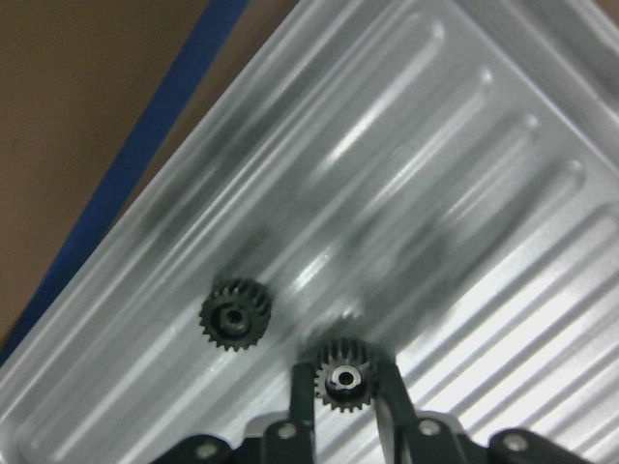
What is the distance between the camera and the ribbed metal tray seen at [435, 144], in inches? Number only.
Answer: 5.5
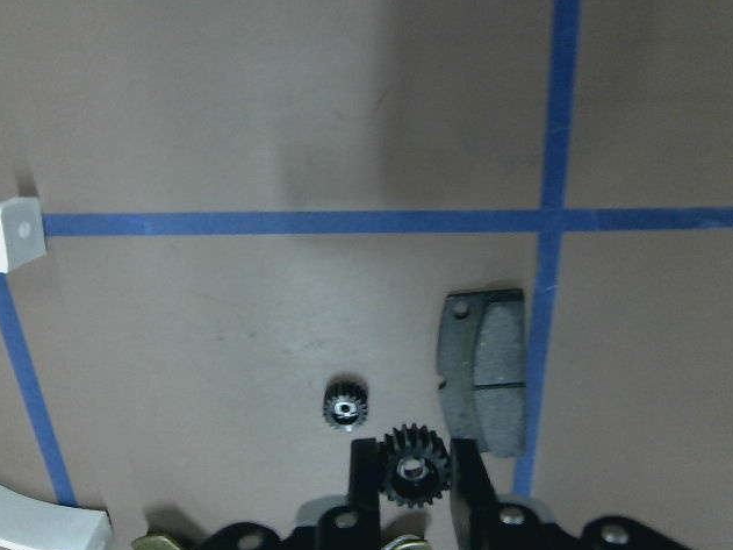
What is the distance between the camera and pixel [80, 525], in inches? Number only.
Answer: 11.0
